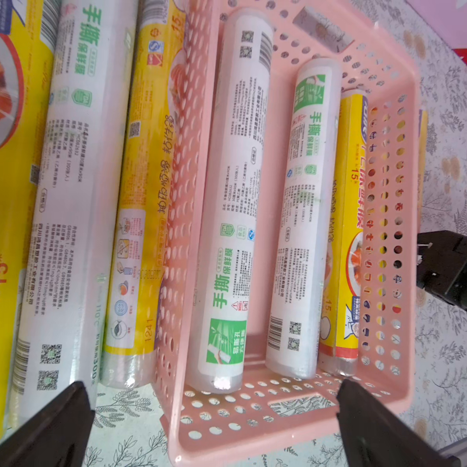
Would a 0.02 meters advance of the TCP along its approach vector fall short of the pink basket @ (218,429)? Write 1 for yes and 0 for no.

1

Please check if the fingers are aligned to the pink basket within 0.05 meters. Write 1 for yes and 0 for no.

0

